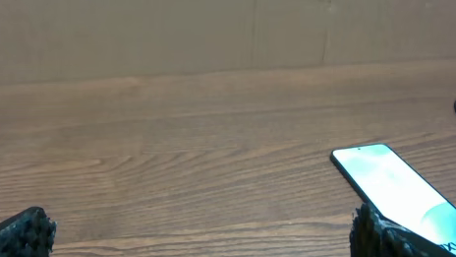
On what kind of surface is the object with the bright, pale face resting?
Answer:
A brown wood-grain surface
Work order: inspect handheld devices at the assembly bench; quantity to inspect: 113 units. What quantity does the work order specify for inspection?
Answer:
113 units
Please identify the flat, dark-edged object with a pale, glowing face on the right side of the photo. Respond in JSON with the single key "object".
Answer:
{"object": "smartphone"}
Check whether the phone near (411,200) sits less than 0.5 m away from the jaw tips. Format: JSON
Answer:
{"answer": true}
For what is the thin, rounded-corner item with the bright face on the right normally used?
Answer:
Making calls and sending messages
